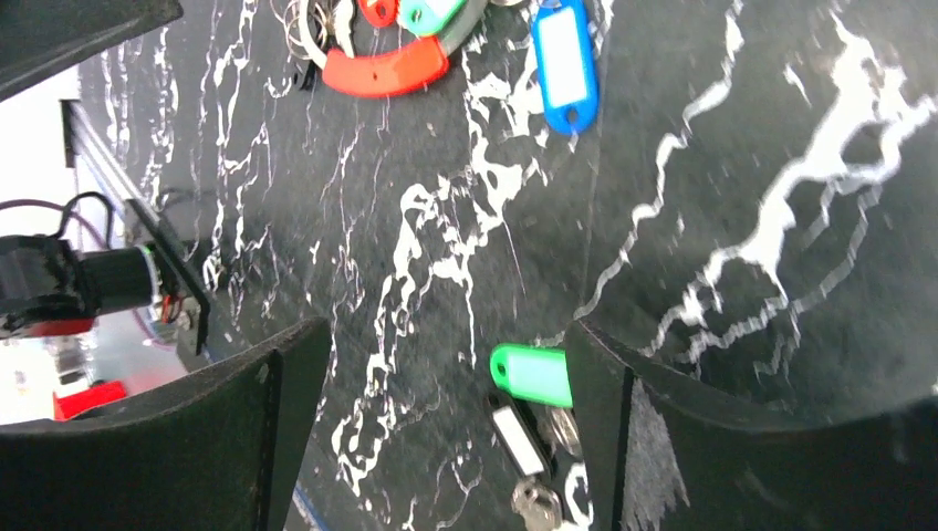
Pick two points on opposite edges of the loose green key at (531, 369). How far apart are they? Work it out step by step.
Physical size ≈ 2.4 cm
Edges: (529, 400), (534, 346)
Size in pixels = sqrt((534 - 529)^2 + (400 - 346)^2) = 54 px
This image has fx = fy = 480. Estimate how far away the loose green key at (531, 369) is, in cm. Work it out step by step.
Depth = focal length * physical size / size in pixels = 480 * 2.4 / 54 = 21.3 cm
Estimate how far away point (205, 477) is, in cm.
7.6
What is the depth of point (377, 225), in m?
0.258
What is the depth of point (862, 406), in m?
0.134
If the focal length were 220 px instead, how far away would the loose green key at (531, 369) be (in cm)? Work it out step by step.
Depth = focal length * physical size / size in pixels = 220 * 2.4 / 54 = 9.8 cm
